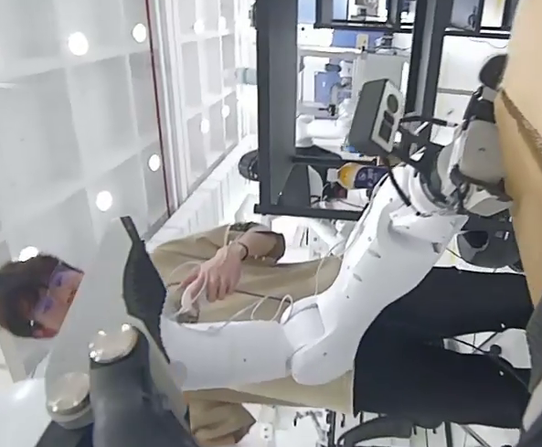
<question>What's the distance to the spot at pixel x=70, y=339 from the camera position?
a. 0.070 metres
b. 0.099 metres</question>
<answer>b.</answer>
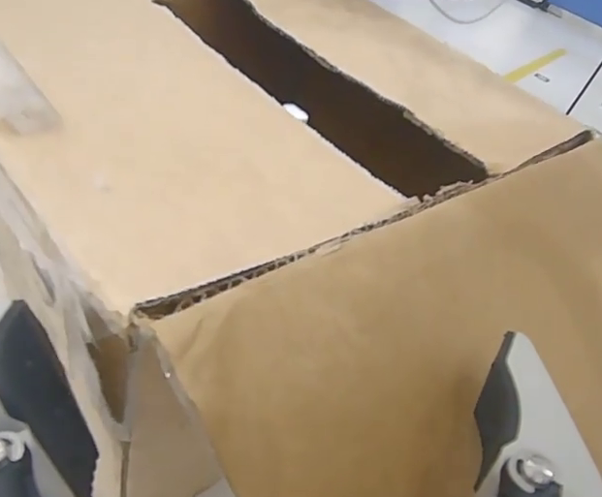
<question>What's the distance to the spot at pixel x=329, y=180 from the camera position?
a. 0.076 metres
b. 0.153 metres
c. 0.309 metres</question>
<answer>b.</answer>
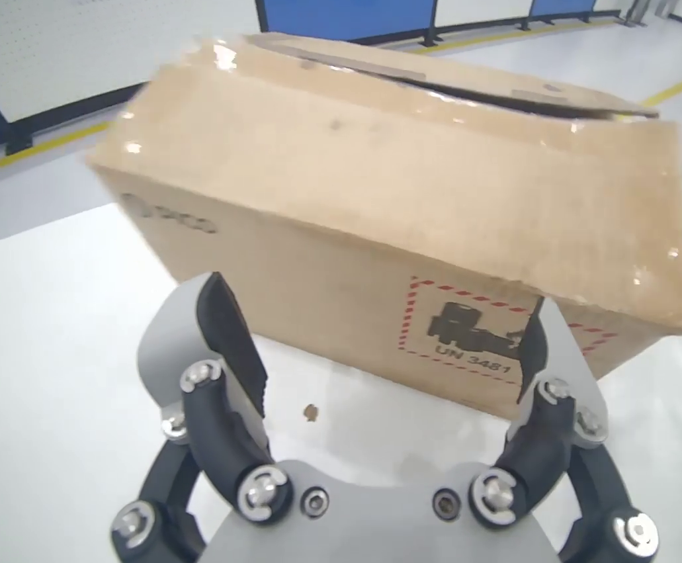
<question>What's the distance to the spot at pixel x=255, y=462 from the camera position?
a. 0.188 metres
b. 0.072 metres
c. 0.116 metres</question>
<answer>b.</answer>
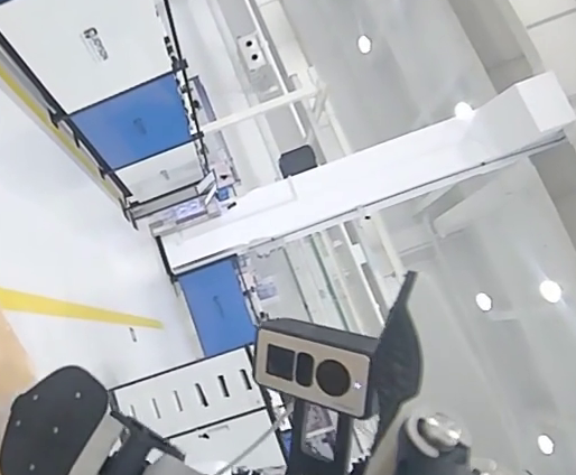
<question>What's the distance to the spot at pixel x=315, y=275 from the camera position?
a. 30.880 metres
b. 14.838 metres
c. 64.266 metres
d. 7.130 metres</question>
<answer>d.</answer>
